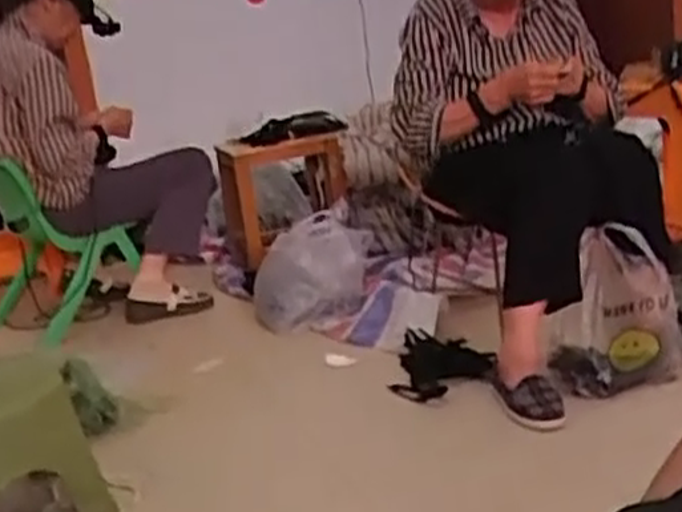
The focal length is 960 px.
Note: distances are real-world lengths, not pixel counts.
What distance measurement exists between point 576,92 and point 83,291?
64.21 inches

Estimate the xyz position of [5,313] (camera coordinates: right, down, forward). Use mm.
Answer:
(-936, 160, 2735)

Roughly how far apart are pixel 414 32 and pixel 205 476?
0.875m

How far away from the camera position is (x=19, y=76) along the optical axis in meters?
2.307

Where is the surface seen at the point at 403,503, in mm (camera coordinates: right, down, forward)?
(97, 382, 1483)

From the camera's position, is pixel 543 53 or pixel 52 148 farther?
pixel 52 148

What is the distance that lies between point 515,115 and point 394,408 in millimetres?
598

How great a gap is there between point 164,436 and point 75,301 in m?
1.119

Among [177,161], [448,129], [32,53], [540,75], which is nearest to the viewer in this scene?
[540,75]

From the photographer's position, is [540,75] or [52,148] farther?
[52,148]

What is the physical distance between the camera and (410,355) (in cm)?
202.0

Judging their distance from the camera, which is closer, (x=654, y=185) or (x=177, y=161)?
(x=654, y=185)

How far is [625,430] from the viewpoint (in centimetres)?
157.8

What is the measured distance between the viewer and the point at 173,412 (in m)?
1.911

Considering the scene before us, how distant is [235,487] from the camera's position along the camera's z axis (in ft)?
5.155

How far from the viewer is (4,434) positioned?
4.882 feet

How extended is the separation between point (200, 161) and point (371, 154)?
0.501 metres

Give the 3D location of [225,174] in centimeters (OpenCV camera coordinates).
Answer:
(-35.1, -24.7, 294.2)

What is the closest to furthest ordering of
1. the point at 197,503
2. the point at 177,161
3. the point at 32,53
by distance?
the point at 197,503, the point at 32,53, the point at 177,161

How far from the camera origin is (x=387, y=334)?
2121 millimetres

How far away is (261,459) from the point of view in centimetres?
167.3

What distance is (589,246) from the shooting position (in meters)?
1.695

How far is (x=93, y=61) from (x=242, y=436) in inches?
58.09
